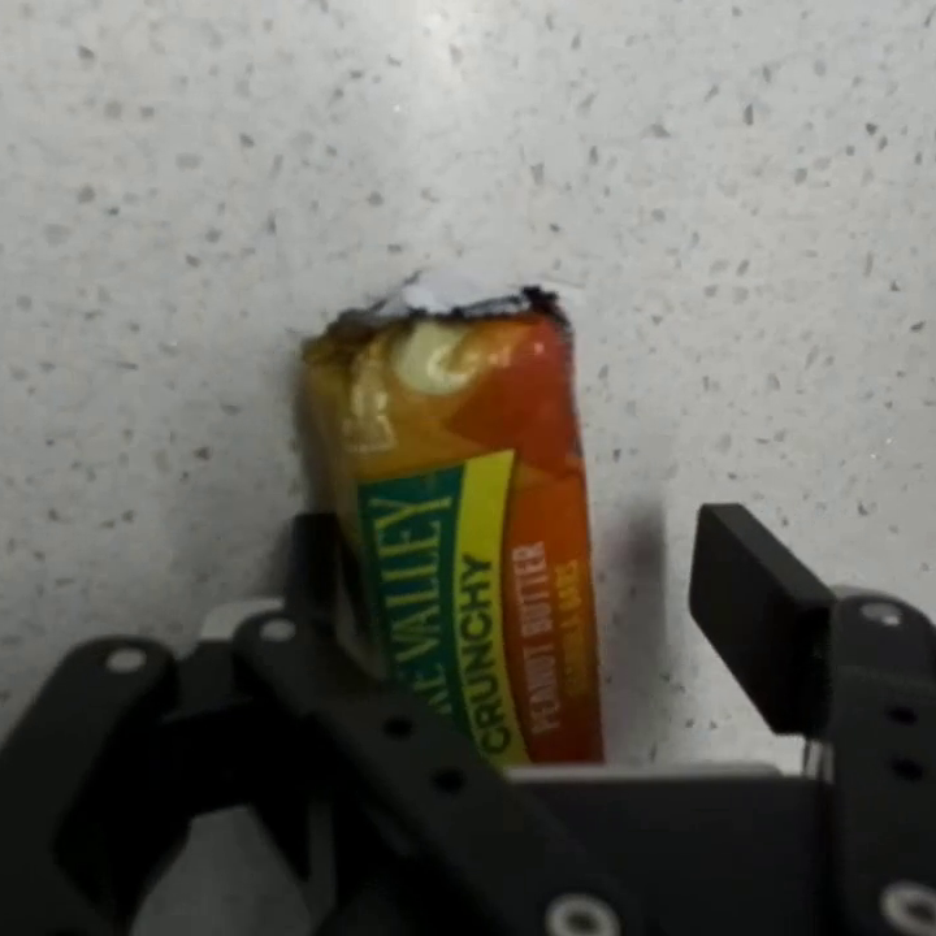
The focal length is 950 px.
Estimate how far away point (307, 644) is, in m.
0.12
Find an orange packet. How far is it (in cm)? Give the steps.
Position in the image: (437, 388)
Edges: (348, 538), (587, 515)
Size in the image = sqrt((587 - 348)^2 + (538 - 515)^2) = 240 px
Actual size ≈ 3.7 cm
Depth = focal length * actual size / size in the image = 950 * 3.7 / 240 = 14.6 cm
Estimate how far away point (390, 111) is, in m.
0.15
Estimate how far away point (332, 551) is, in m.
0.15
